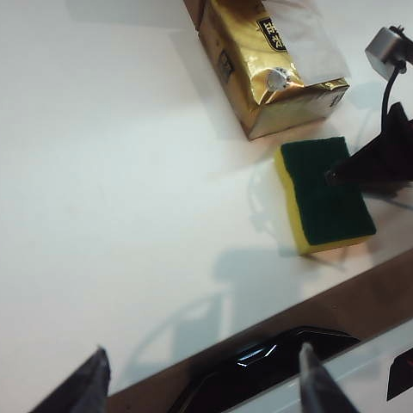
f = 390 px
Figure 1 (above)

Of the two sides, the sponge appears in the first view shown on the right.
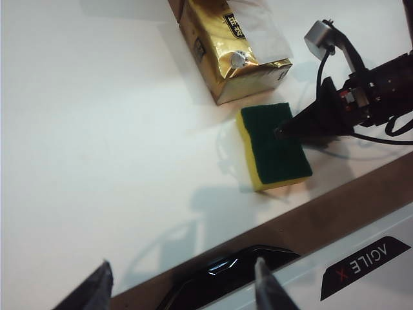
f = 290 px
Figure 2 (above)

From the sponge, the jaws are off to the left as seen in the photo.
